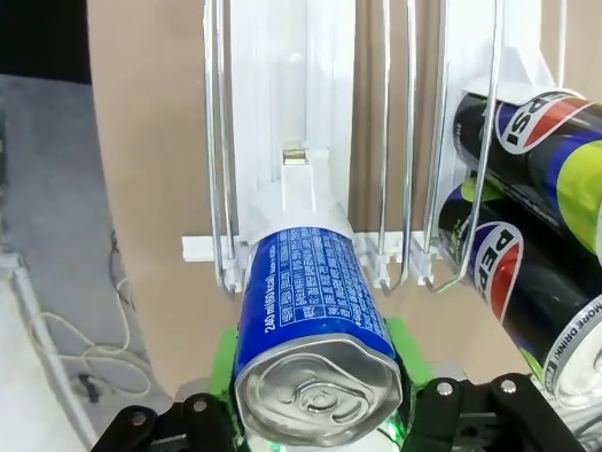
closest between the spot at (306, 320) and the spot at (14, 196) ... the spot at (306, 320)
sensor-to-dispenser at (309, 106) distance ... 8.7 inches
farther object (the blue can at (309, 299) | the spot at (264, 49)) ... the spot at (264, 49)
